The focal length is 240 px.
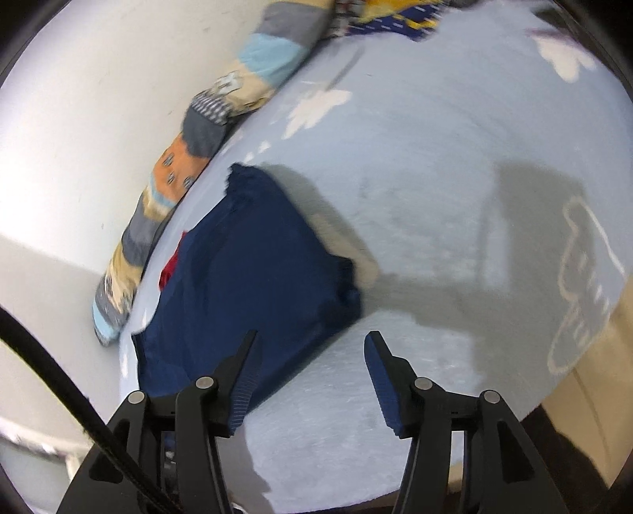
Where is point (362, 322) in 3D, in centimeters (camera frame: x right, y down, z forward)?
(4.5, 4.5, 21.1)

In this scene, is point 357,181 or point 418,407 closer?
point 418,407

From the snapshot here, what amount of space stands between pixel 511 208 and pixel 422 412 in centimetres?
18.5

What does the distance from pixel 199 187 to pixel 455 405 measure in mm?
698

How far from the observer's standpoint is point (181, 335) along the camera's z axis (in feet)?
1.172

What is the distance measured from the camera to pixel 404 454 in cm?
14.8

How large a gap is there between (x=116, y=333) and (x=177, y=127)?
42.91 inches

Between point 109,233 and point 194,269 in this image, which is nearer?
point 194,269

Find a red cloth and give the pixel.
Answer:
(170, 271)

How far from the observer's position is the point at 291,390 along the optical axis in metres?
0.235

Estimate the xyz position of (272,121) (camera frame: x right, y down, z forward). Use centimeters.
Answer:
(-8.4, -31.7, 44.0)

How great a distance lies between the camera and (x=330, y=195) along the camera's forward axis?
27.6 centimetres

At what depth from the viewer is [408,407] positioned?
6.6 cm

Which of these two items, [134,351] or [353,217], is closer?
[353,217]

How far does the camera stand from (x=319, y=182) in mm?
294

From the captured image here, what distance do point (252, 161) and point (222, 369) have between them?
0.432 m

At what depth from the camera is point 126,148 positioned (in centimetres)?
81.0

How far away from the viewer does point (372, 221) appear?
0.759 ft
